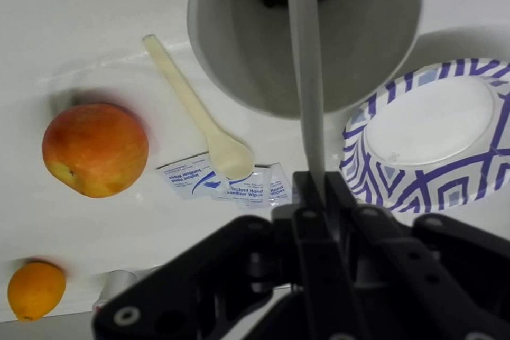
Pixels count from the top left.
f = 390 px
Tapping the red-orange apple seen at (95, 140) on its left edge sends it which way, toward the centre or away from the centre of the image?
Toward the centre.
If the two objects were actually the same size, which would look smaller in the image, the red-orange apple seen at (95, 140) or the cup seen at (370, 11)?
The red-orange apple.
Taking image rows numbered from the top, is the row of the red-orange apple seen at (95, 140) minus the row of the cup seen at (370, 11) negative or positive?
Positive.
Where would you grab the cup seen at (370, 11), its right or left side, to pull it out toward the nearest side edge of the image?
Right.
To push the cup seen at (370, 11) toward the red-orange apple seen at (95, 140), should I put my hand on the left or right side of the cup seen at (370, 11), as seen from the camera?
Right.
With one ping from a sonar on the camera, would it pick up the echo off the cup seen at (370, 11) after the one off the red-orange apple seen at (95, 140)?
No.
